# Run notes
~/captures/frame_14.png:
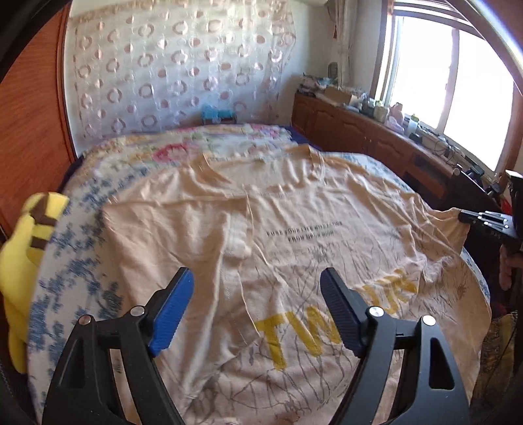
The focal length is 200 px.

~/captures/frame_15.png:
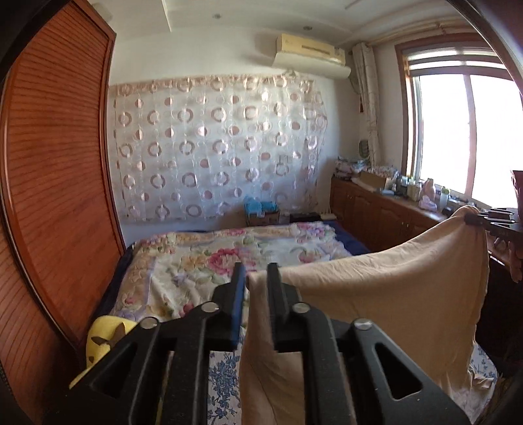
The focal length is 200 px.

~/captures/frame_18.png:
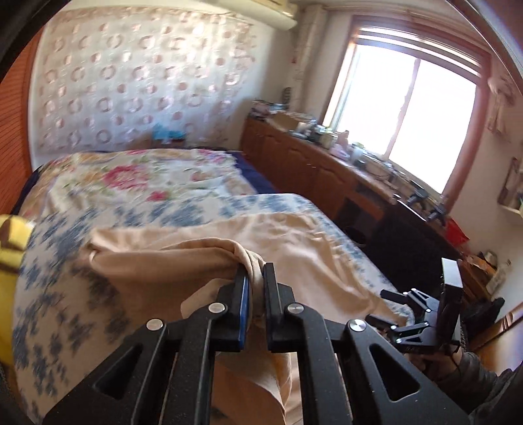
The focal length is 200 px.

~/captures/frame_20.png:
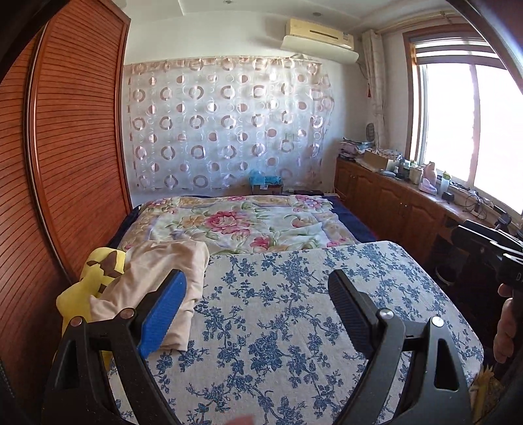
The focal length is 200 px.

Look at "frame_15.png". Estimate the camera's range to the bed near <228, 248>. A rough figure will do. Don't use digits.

one hundred eighteen centimetres

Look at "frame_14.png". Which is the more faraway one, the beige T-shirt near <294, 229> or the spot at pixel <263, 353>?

the beige T-shirt near <294, 229>

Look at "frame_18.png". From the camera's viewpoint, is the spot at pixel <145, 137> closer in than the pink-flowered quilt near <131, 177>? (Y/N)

N

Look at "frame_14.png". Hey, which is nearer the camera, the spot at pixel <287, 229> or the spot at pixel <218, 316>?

the spot at pixel <218, 316>

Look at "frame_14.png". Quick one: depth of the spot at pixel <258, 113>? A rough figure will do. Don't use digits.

one hundred ninety-three centimetres

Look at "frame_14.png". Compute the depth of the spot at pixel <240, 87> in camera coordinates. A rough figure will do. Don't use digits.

one hundred sixty-nine centimetres

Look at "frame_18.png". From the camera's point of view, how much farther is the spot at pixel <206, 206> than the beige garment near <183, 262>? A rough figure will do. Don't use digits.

twenty-seven centimetres

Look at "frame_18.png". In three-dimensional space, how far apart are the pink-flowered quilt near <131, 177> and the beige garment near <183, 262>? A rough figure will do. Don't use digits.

one hundred centimetres

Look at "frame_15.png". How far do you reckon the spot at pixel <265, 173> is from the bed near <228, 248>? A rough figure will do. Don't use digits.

one hundred eight centimetres

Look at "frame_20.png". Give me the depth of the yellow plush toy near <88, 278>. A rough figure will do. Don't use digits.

thirty-seven centimetres

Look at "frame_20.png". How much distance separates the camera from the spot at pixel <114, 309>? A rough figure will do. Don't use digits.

twenty-four centimetres

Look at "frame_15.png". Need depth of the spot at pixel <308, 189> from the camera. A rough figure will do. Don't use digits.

two hundred sixteen centimetres

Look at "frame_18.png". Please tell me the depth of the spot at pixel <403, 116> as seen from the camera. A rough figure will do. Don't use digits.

one hundred twenty-one centimetres

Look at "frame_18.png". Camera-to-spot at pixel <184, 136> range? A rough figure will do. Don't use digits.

one hundred seventy-seven centimetres

